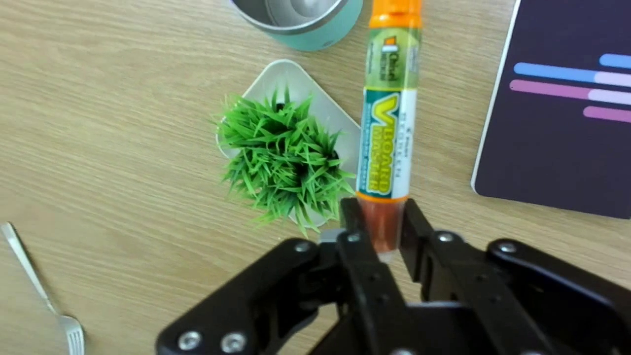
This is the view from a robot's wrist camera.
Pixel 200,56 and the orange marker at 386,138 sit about 26.4 cm from each other.
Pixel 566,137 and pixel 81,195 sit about 49.5 cm from each other.
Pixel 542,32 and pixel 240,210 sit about 30.9 cm from each other.
